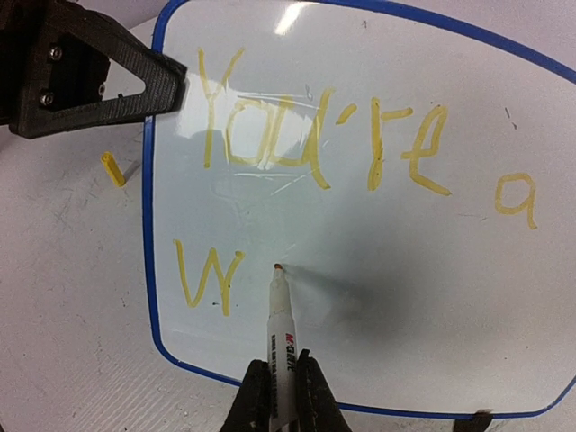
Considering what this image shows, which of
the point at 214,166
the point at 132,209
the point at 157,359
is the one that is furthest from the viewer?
the point at 132,209

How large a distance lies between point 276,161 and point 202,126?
1.34 inches

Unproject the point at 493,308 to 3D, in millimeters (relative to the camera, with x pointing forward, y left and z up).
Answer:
(129, -109, -47)

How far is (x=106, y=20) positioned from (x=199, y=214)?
0.10 m

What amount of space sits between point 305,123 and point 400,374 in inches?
5.64

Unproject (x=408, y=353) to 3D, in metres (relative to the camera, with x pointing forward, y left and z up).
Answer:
(0.147, -0.068, -0.073)

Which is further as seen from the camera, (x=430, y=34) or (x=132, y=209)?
(x=132, y=209)

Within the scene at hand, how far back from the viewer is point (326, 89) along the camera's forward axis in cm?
10.9

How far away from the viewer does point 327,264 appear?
13.6 cm

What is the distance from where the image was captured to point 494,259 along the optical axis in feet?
0.40

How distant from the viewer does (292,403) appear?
7.3cm

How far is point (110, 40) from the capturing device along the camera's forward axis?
10.1 cm

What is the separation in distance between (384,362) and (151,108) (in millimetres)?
170

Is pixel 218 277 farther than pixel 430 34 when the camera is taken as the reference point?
Yes

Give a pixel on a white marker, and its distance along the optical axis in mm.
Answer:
[282,337], 97 mm

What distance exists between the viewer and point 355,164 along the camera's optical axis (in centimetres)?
11.8

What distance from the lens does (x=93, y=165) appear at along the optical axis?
0.31 metres

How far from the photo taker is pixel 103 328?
0.706 feet
